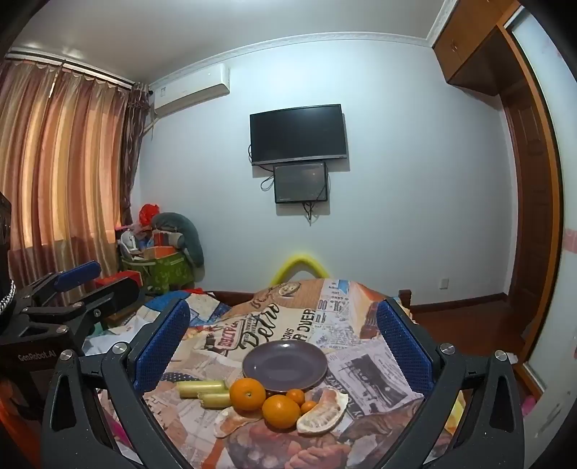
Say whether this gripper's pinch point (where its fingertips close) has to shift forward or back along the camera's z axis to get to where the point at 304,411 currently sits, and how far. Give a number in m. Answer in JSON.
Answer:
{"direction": "forward", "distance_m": 0.179}

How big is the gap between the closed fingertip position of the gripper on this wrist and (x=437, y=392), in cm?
9.8

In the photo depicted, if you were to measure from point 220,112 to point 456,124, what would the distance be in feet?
6.910

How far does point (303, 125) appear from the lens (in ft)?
5.004

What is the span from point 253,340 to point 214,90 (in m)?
1.996

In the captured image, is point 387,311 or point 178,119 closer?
point 387,311

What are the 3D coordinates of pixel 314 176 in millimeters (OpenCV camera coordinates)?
(234, -457, 1567)

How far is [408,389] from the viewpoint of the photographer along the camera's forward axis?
13.24 inches

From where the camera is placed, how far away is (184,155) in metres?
1.871

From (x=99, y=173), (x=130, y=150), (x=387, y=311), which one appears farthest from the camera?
(x=130, y=150)

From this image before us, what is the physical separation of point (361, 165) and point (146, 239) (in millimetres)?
1922

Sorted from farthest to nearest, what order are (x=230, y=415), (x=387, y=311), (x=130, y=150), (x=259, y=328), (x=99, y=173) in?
(x=130, y=150) > (x=99, y=173) > (x=259, y=328) > (x=230, y=415) > (x=387, y=311)

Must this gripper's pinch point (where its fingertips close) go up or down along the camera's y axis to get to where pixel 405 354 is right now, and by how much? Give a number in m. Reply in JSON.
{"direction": "down", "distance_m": 0.017}

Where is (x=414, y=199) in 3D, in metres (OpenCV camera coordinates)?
(1.026, -0.312, 1.494)

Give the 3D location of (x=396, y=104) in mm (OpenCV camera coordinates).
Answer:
(931, -1098, 1389)

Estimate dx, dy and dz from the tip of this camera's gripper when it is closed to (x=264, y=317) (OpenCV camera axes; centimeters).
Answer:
(-5.9, 22.3, 58.3)

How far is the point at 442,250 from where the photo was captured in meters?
1.496

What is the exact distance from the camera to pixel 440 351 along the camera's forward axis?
0.068 m

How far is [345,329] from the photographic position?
62.1 cm

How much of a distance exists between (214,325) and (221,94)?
6.359ft

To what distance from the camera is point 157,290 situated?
1579mm

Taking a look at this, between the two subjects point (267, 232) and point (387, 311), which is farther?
point (267, 232)

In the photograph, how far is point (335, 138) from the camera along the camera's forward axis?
4.896ft

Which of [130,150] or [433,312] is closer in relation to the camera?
[433,312]

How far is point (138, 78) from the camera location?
62.24 inches

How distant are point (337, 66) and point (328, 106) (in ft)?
1.563

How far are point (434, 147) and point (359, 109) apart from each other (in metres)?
0.685
